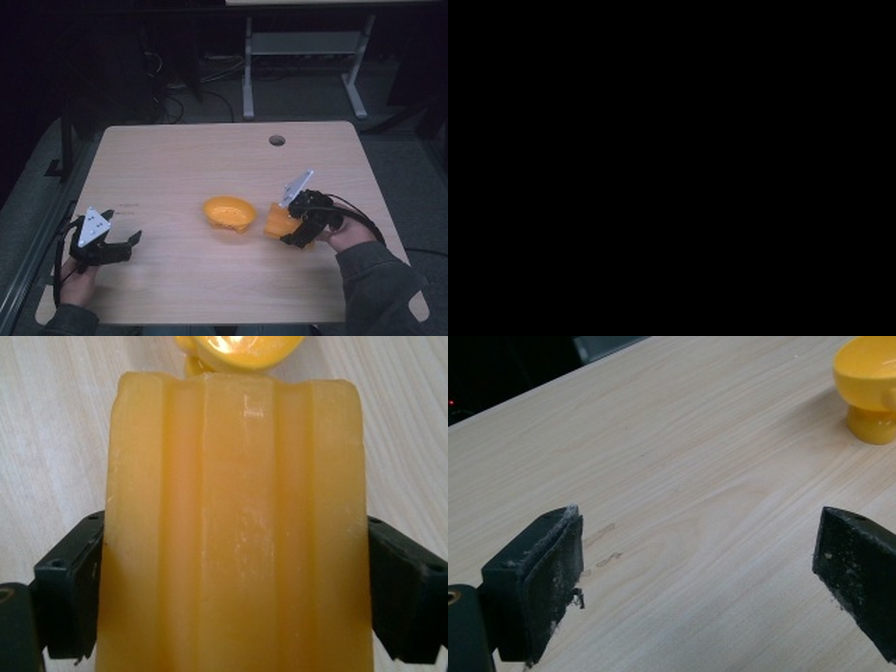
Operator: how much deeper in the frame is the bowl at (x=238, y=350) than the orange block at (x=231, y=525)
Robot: ~2.2 in.
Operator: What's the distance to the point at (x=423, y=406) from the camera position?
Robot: ~8.4 in.
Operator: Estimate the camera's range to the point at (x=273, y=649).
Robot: ~2.9 in.
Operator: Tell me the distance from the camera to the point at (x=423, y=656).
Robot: ~2.8 in.
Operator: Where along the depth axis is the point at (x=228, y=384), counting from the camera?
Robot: ~3.1 in.
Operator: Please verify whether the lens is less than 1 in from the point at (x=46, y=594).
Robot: No.
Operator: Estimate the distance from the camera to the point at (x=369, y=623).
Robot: ~3.1 in.
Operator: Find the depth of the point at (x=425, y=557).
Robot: ~2.8 in.
